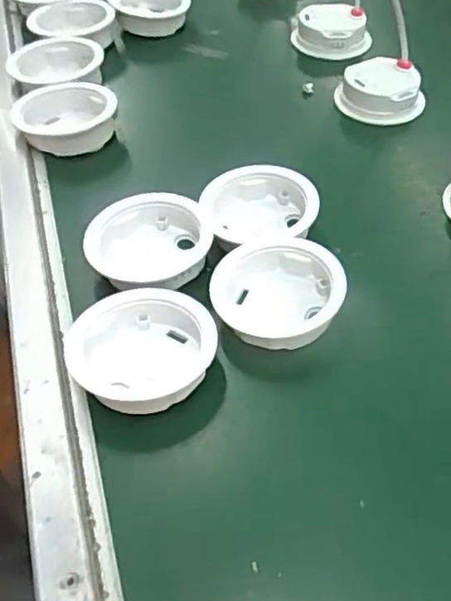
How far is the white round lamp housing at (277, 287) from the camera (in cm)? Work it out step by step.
Endpoints: (209, 293), (346, 293)
True size ≈ 7.8 cm
Apparent size = 346 − 209 = 137 px
Focal length ≈ 610 px
Distance = focal length × true size ÷ apparent size = 610 × 7.8 ÷ 137 = 34.7 cm
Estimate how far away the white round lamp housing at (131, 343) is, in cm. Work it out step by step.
Endpoints: (63, 349), (217, 349)
True size ≈ 8.0 cm
Apparent size = 217 − 63 = 154 px
Distance = focal length × true size ÷ apparent size = 610 × 8.0 ÷ 154 = 31.7 cm
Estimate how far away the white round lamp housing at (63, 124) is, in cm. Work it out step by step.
Endpoints: (9, 118), (116, 118)
True size ≈ 7.9 cm
Apparent size = 116 − 9 = 107 px
Distance = focal length × true size ÷ apparent size = 610 × 7.9 ÷ 107 = 45.0 cm
